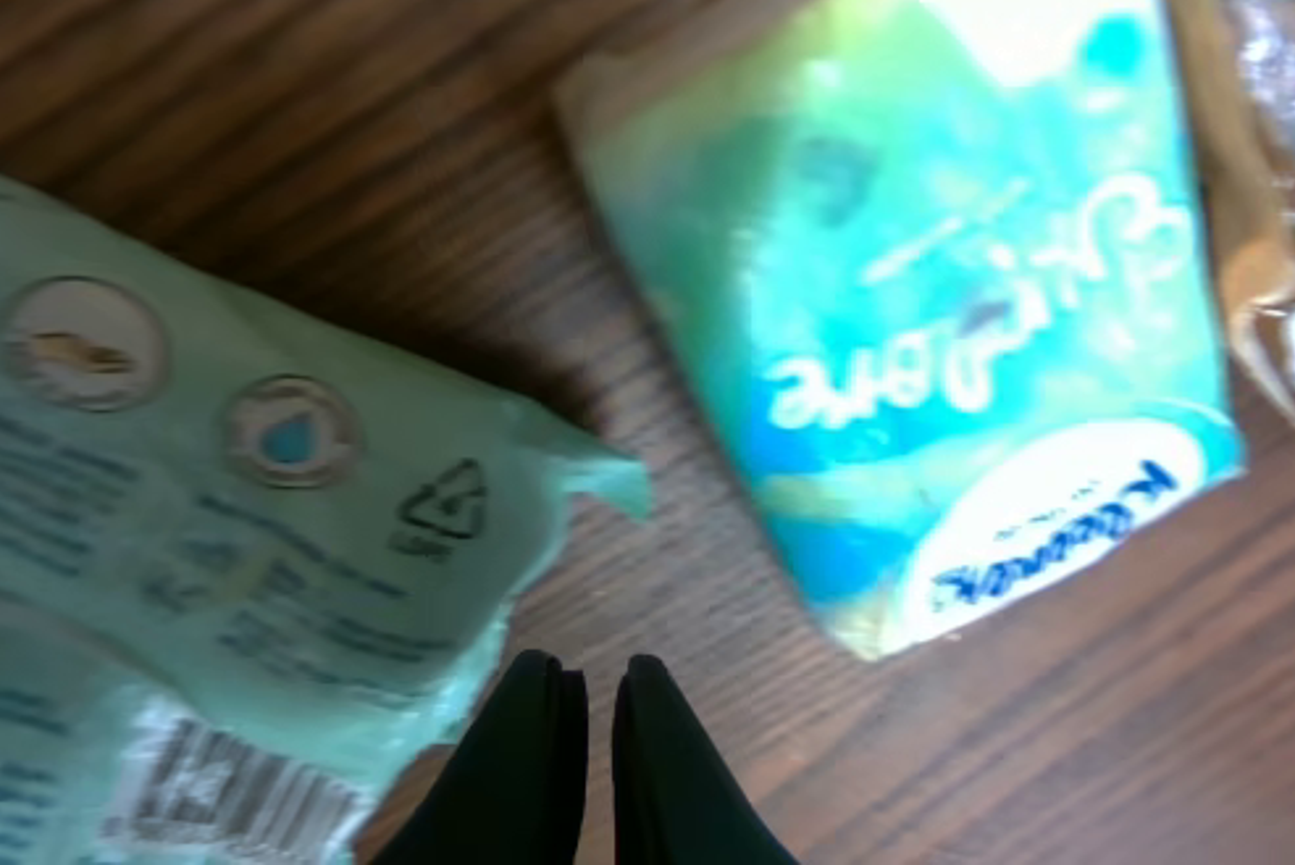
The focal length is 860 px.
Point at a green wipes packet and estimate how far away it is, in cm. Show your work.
Pixel: (883, 156)
Edges: (692, 381), (1186, 134)
Apparent size = √((1186 − 692)² + (381 − 134)²) = 552 px
Actual size ≈ 4.9 cm
Depth = focal length × actual size / apparent size = 860 × 4.9 / 552 = 7.6 cm
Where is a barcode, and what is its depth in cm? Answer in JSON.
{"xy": [211, 795], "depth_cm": 10.0}
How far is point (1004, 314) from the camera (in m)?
0.079
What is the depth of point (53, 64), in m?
0.085
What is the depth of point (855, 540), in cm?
9.0
